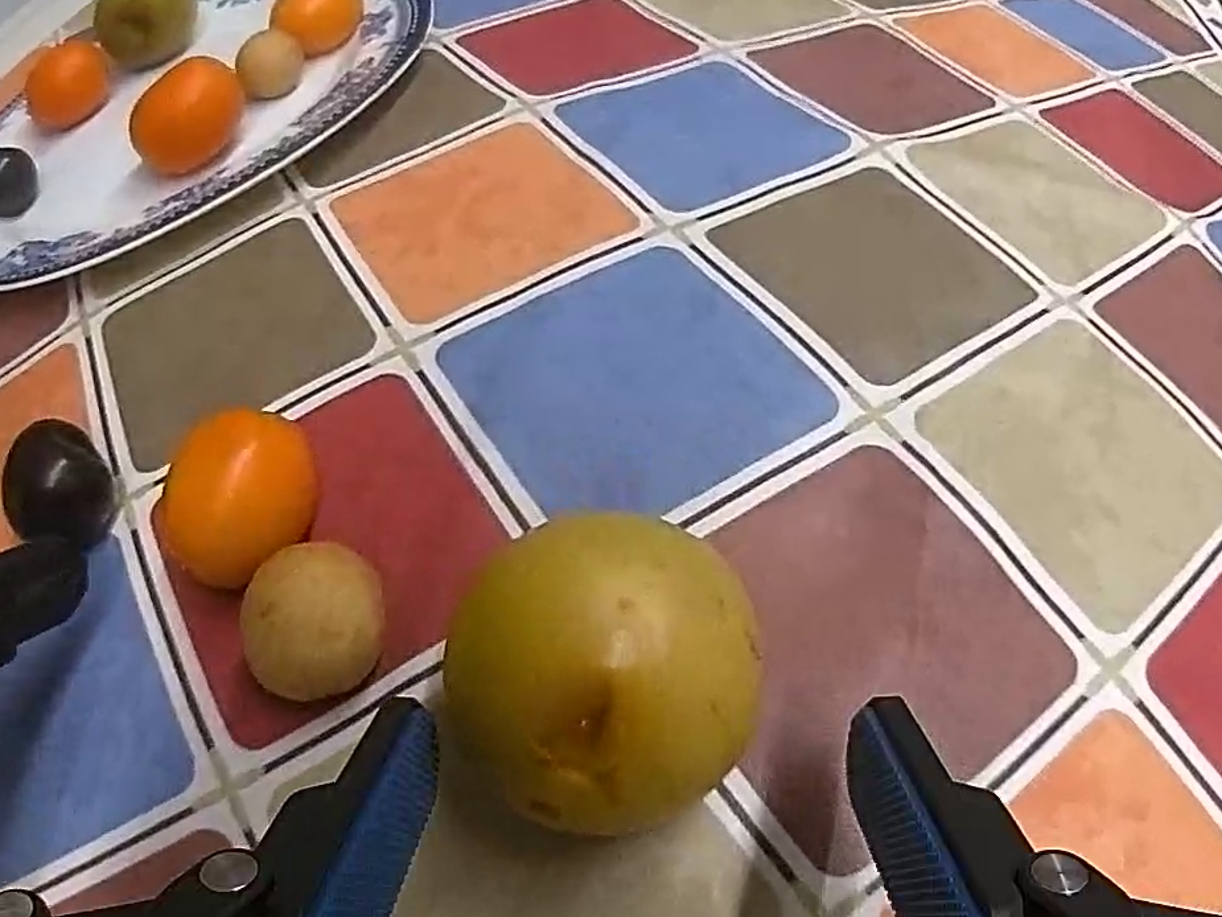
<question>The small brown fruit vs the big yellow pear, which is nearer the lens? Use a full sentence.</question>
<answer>Between the small brown fruit and the big yellow pear, the one closer to the camera is the big yellow pear.</answer>
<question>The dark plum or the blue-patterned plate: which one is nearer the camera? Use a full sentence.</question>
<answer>Comparing the dark plum with the blue-patterned plate, the nearer to the camera is the dark plum.</answer>
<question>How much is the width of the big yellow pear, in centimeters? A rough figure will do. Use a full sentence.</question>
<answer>The breadth of the big yellow pear is about 4 centimetres.</answer>
